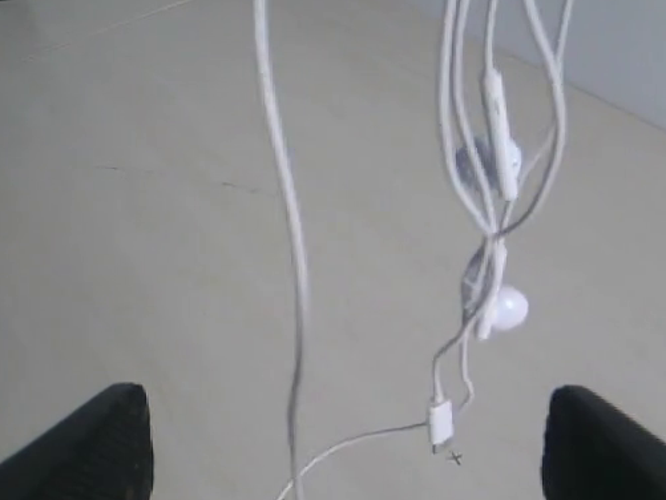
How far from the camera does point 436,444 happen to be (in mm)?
412

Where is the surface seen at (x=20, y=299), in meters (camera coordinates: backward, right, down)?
(-0.522, -0.244, 0.039)

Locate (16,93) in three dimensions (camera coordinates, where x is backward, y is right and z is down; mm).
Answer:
(-728, -345, -170)

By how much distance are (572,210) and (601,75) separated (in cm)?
18.0

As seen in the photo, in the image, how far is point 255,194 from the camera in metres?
0.592

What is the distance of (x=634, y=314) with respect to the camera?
1.561ft

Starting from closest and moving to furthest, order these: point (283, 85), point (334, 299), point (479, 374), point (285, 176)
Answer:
point (479, 374) < point (334, 299) < point (285, 176) < point (283, 85)

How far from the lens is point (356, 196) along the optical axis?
1.912 feet

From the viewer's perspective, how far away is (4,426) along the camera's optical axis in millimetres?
443

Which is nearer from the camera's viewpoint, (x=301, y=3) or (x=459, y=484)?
(x=459, y=484)

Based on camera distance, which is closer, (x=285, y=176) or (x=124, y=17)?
(x=285, y=176)

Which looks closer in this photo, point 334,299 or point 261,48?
point 334,299

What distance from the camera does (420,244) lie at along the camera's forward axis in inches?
21.14

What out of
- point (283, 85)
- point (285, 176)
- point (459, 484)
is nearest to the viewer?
point (459, 484)

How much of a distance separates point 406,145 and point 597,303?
23.9cm

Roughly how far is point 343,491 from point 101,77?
1.811 feet

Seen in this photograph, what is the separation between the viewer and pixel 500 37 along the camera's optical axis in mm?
734

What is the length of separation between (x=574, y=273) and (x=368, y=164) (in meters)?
0.212

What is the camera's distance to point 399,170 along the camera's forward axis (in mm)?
604

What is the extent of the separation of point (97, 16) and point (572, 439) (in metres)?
0.879

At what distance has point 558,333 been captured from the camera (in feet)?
1.532

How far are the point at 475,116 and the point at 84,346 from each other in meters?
0.418

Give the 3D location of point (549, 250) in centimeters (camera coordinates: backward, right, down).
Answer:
(-52.4, 17.4, 0.1)
